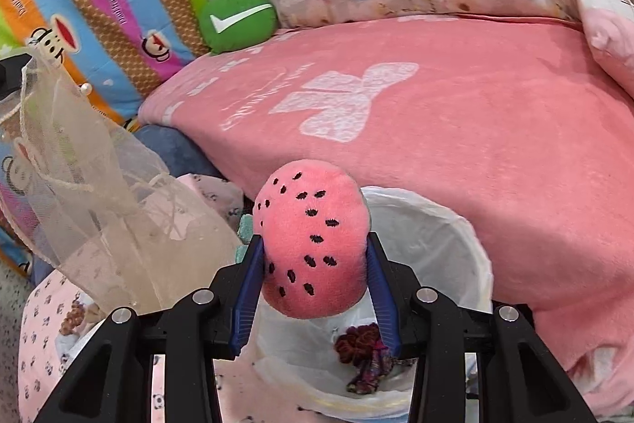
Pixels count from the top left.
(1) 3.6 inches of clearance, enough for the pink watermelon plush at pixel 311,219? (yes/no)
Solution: Yes
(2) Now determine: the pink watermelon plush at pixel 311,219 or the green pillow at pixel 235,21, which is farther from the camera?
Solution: The green pillow
